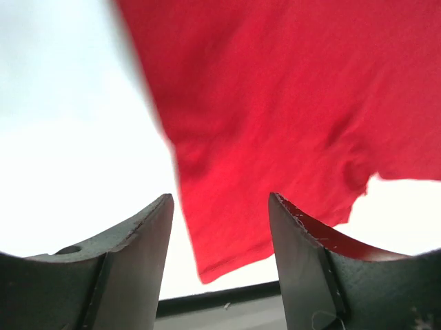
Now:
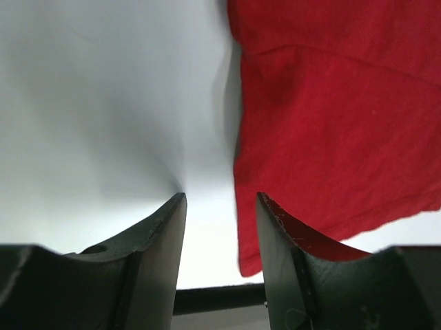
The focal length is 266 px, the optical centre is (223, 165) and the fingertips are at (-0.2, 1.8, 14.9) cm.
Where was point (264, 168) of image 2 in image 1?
[202, 210]
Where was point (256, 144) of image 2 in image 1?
[192, 197]
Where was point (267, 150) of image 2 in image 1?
[201, 200]
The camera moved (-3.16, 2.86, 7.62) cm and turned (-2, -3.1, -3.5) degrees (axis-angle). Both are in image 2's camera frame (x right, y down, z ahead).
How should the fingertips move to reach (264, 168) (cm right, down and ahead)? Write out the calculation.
Match in image 1: (202, 210)
Lens distortion: small
Without the rotation = (202, 210) rotated by (2, 3.1, 3.5) degrees = (214, 199)
Shift in x = 214 - 264 = -50 px
Pixels from centre = 214 - 223 = -9 px
Depth = (focal length * move right - pixels from centre * move ahead) / shift = (266 * (-3.16) - (-9) * 7.62) / (-50) = (-840.56 - (-68.58)) / (-50) = -771.98 / (-50) = 15.4 cm
Right of the camera = (x - centre x) * depth / focal length = (264 - 223) * 15.4 / 266 = 2.4 cm
Down from the camera = (y - centre y) * depth / focal length = (168 - 165) * 15.4 / 266 = 0.2 cm
Offset = (right, down, depth) - fingertips = (2.4, 0.2, 15.4) - (-0.2, 1.8, 14.9) = (2.6, -1.6, 0.5) cm
Would the fingertips close on that exact spot? maybe
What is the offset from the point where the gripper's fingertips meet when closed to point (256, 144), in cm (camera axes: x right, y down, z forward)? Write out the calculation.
Match in image 1: (192, 197)
Lens distortion: small
Without the rotation = (192, 197) rotated by (2, 3.1, 3.5) degrees = (205, 186)
Shift in x = 205 - 256 = -51 px
Pixels from centre = 205 - 223 = -18 px
Depth = (focal length * move right - pixels from centre * move ahead) / shift = (266 * (-3.16) - (-18) * 7.62) / (-51) = (-840.56 - (-137.16)) / (-51) = -703.4 / (-51) = 13.8 cm
Right of the camera = (x - centre x) * depth / focal length = (256 - 223) * 13.8 / 266 = 1.7 cm
Down from the camera = (y - centre y) * depth / focal length = (144 - 165) * 13.8 / 266 = -1.1 cm
Offset = (right, down, depth) - fingertips = (1.7, -1.1, 13.8) - (-0.2, 1.8, 14.9) = (1.9, -2.9, -1.1) cm
Would the fingertips close on that exact spot? no
